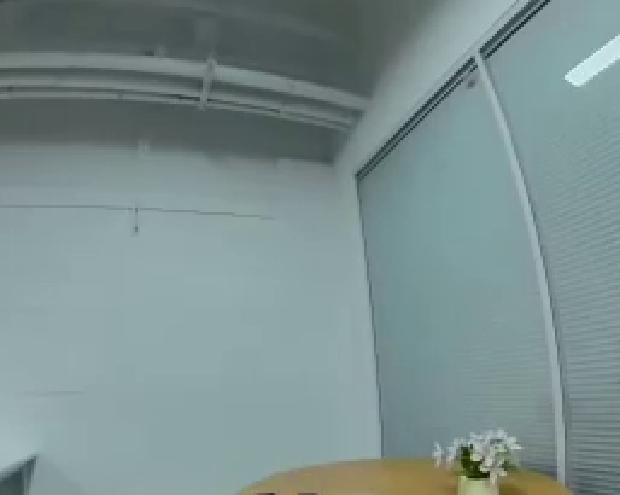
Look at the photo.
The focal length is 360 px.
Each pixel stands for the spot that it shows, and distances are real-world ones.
measured distance point (x=49, y=274) to point (x=546, y=431): 92.3 inches
measured distance the flowers at (x=483, y=464) to point (x=553, y=373): 18.5 inches
measured distance point (x=527, y=225) to point (x=322, y=68): 76.9 inches
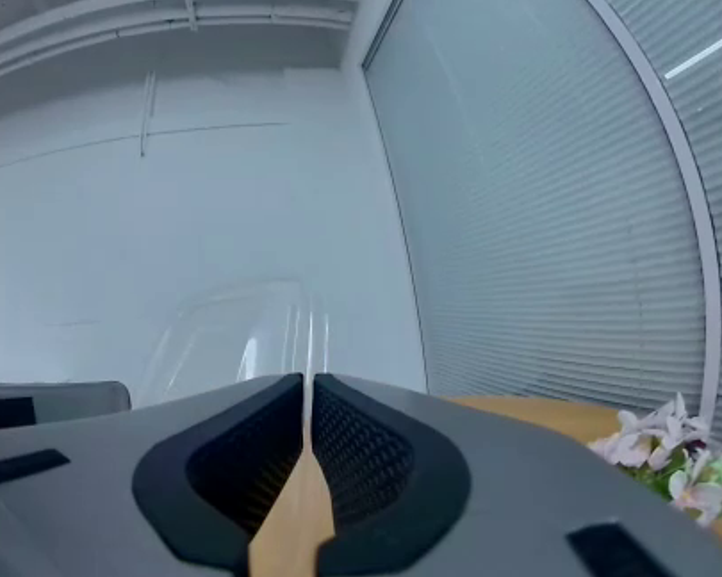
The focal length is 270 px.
measured distance point (x=508, y=155) to point (x=485, y=32): 15.7 inches
measured distance point (x=428, y=207) to point (x=114, y=284): 60.4 inches
measured distance point (x=300, y=273) to point (x=352, y=31): 59.6 inches
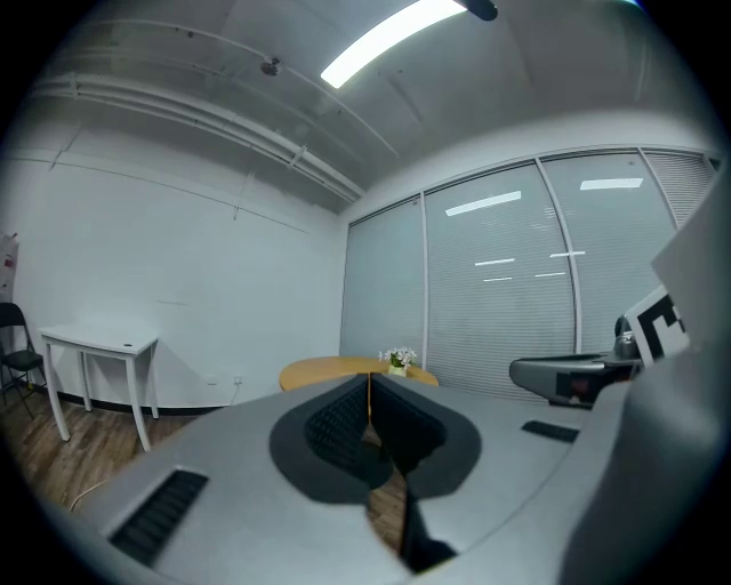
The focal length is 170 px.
measured distance point (x=224, y=237) to the flower pot at (x=396, y=360): 73.5 inches
measured distance point (x=404, y=350) to point (x=217, y=255): 71.3 inches
measured distance point (x=483, y=391) to point (x=382, y=235): 66.2 inches
